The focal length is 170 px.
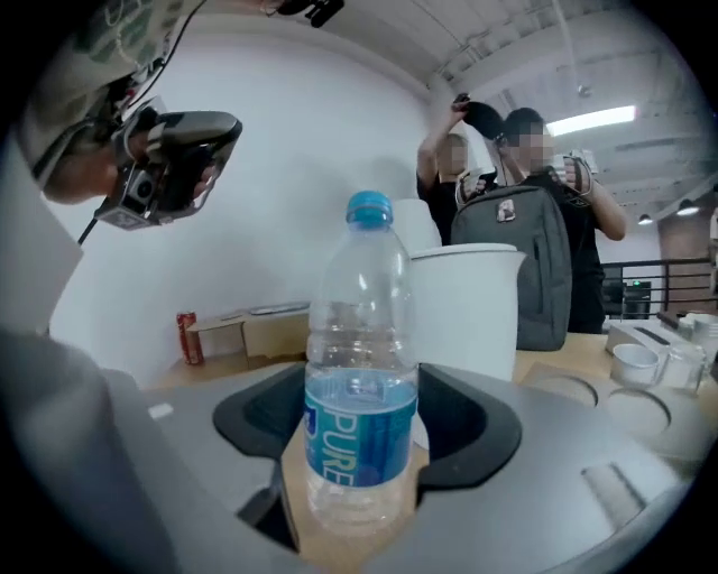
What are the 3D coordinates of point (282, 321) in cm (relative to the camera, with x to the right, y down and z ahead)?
(-14.8, 7.0, 29.8)

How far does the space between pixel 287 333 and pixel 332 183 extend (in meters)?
0.602

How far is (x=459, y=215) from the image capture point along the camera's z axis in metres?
0.426

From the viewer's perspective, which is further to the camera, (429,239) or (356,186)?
(356,186)

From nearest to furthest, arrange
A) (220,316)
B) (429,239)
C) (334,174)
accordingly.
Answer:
(429,239) < (220,316) < (334,174)

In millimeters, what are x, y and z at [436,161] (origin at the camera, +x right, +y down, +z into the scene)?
(364, -584, 666)

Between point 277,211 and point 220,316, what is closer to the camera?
point 220,316

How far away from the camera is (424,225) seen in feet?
1.168

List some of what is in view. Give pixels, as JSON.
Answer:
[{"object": "bottle", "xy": [362, 369]}]

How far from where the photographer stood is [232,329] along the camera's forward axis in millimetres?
419

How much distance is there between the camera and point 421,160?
65.2 centimetres

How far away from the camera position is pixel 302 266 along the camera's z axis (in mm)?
564

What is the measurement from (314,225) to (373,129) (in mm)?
709

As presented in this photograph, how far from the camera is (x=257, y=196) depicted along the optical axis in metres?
0.478

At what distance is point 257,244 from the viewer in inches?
19.09

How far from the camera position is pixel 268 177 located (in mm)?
493

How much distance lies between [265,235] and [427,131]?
4.961 ft

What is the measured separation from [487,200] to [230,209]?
76.1cm
